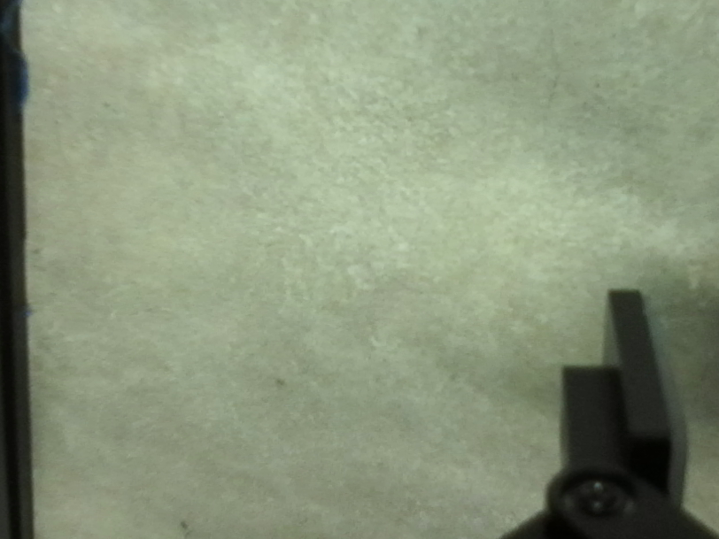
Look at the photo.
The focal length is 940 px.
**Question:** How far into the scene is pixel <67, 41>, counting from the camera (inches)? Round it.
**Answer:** Approximately 8 in.

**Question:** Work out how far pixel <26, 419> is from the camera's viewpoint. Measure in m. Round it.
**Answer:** Approximately 0.30 m.

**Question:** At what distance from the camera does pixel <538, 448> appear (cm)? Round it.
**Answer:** Approximately 25 cm.

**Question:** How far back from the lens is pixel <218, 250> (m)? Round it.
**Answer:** Approximately 0.24 m.

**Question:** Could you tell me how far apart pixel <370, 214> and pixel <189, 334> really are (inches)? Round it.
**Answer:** Approximately 3 in.

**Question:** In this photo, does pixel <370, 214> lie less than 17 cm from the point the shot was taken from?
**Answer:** Nope.

